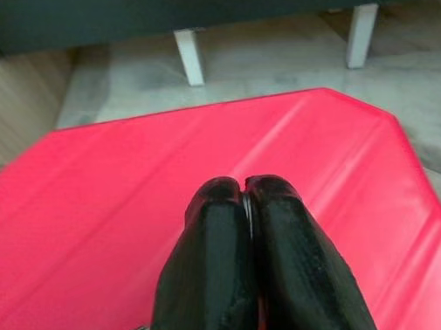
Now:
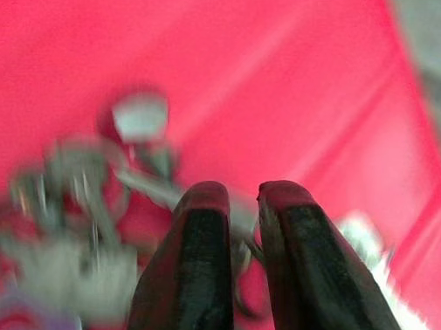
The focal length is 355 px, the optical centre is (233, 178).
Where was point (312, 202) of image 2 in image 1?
on the gripper
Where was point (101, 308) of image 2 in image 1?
out of view
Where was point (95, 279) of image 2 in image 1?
out of view
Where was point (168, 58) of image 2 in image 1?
hidden
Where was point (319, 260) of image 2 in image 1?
on the gripper
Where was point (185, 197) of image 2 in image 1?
on the gripper
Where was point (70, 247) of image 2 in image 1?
out of view
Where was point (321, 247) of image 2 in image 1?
on the gripper
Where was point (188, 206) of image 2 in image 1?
on the gripper
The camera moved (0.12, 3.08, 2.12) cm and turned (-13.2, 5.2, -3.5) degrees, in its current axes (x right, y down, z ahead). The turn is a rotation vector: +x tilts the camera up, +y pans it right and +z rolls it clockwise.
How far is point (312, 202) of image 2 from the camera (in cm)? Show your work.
Same point in image 1: it moves with the camera, so can't triangulate
Depth ≈ 7.6 cm
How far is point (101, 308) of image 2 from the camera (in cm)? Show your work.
Same point in image 1: out of view, so can't triangulate
Depth ≈ 10.7 cm
